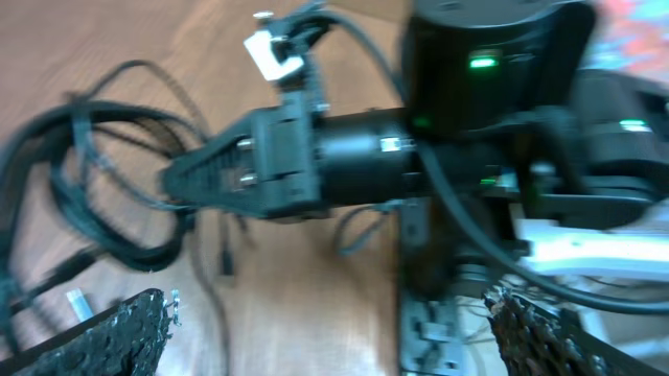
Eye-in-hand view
1. Estimate, in the real 3D scene, the distance from point column 281, row 50 to point column 204, row 258. (in cm) No need to be exact. Just the number.
25
2. How far is point column 551, row 120 from point column 292, row 279, in cm? No need to be exact. Just the number.
30
3. From this vantage point, how far off is point column 292, row 279, in cm? No need to be exact. Just the number.
38
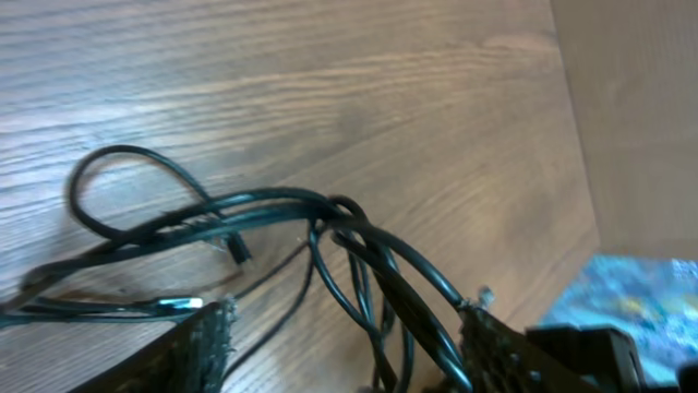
4. Estimate, in the real 3D scene, the distance from point column 353, row 103 to point column 121, row 142. (in cm) No need to be exact. Just the number.
20
5. How far is point column 255, row 52 from point column 573, row 295, in cm? No need to be exact. Just the number.
85
6. From this vantage point, how far off is point column 353, row 103, in cm? No need to be exact. Just the number.
35
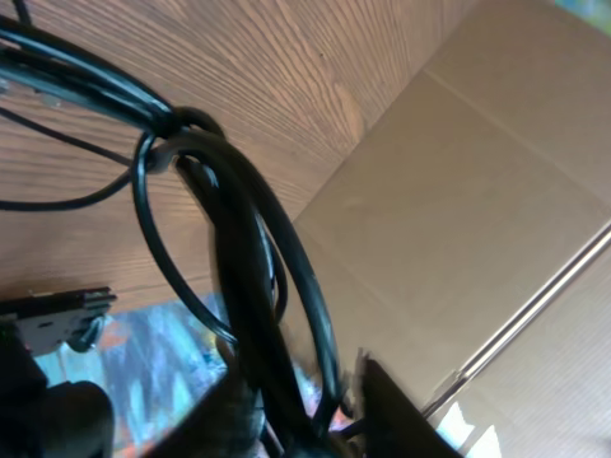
7. Estimate, in the real 3D scene, the distance from point column 525, row 251 to point column 470, row 82. (in cm) No need to be exact. Just the number.
32
8. How far is point column 66, row 126 from point column 439, row 425, in cm? No need to be exact. Just the number.
75
9. From this vantage point, how far off is point column 470, row 82, in cm? No need to be exact. Just the number.
74
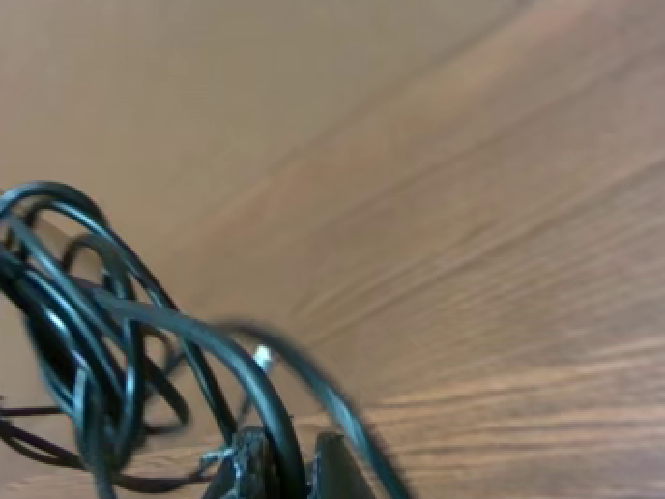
10. Estimate, in the real 3D scene, the distance from point column 495, row 29 to point column 306, row 209. (in cm) No need to be exact. Just the number.
26
11. How far is point column 633, row 91 from point column 520, row 323, in cm? No need to be exact. Just the number.
17
12. From this vantage point, how far off is point column 635, row 329, in cm? No need to be exact. Just the number.
32
